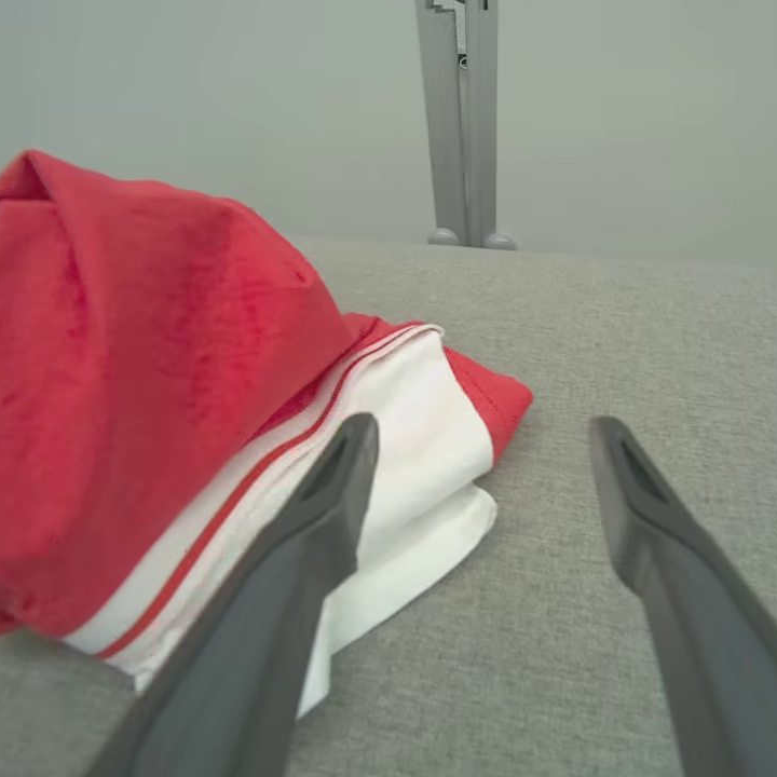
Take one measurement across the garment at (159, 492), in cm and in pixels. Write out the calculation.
True span ≈ 13.5 cm
Endpoints: (69, 646), (299, 253)
Span in the image = √((299 − 69)² + (646 − 253)²) = 455 px
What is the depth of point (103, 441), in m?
0.13
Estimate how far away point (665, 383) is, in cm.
23.7
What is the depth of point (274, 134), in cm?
61.7
